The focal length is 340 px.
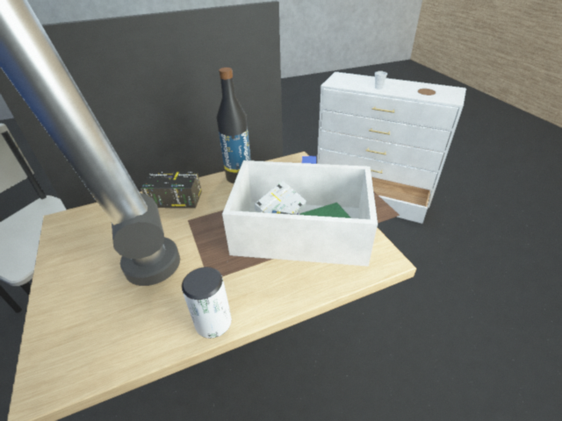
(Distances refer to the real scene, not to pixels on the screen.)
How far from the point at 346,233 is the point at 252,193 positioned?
0.992 feet

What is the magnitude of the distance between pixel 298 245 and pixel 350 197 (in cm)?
22.1

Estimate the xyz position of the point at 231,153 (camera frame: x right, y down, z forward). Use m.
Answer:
(-0.131, -0.151, 0.892)

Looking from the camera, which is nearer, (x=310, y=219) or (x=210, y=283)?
(x=210, y=283)

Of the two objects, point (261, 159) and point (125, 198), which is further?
point (261, 159)

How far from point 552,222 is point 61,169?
2621 mm

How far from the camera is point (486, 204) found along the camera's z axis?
2.276 meters

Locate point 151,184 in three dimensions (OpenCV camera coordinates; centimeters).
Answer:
(-32.6, -6.5, 85.3)

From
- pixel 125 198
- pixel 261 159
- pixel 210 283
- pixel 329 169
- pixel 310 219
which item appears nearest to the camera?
pixel 210 283

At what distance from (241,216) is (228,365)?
106.8 centimetres

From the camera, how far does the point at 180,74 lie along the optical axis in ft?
3.266

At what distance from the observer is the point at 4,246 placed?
4.719 ft

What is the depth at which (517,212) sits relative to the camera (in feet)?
7.242

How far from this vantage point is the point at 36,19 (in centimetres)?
42.1

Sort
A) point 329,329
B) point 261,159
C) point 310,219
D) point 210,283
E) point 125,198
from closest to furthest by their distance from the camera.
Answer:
point 210,283
point 125,198
point 310,219
point 261,159
point 329,329

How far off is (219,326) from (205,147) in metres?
0.735

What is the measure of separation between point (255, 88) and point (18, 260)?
1.179m

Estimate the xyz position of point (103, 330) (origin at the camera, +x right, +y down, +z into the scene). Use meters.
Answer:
(-0.323, 0.218, 0.617)

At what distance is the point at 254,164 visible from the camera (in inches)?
31.99

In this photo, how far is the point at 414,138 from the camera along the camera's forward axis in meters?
2.020

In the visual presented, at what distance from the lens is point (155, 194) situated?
0.853 meters

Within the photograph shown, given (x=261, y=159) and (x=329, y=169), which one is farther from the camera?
(x=261, y=159)

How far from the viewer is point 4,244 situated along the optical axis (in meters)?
1.446
